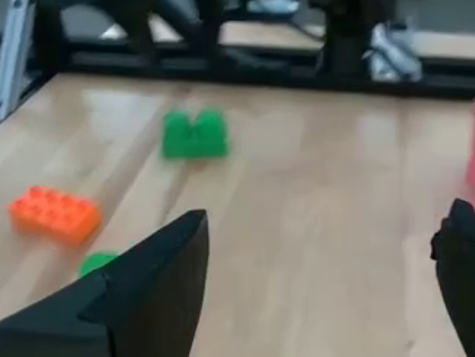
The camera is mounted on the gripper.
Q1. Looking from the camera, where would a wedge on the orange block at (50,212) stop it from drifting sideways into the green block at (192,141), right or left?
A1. right

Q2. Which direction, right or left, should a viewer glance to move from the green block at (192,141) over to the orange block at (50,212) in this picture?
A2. left

